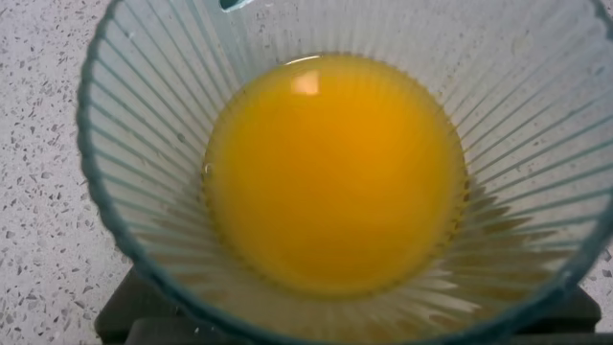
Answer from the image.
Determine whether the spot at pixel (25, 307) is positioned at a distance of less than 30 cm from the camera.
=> Yes.
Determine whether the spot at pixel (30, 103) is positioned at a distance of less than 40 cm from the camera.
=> Yes.
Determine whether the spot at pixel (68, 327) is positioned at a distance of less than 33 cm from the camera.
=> Yes.
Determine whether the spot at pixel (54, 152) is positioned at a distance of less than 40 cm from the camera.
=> Yes.
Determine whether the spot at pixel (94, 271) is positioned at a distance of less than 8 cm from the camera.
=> No.
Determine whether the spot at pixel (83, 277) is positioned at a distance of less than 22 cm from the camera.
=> Yes.
